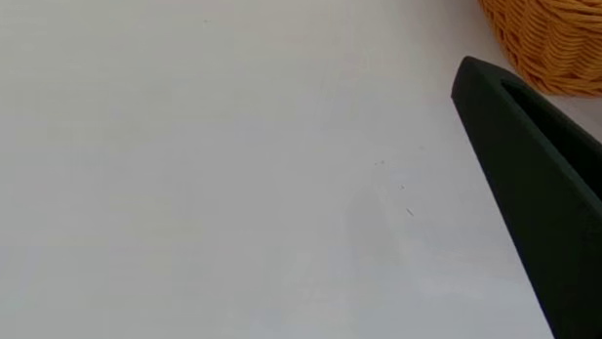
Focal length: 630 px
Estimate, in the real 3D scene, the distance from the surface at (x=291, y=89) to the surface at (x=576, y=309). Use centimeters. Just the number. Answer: 32.0
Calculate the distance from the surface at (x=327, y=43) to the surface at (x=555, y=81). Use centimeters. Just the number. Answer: 14.0
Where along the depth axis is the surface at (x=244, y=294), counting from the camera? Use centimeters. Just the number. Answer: 30.9
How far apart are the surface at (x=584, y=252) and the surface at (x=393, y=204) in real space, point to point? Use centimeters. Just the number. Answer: 26.6
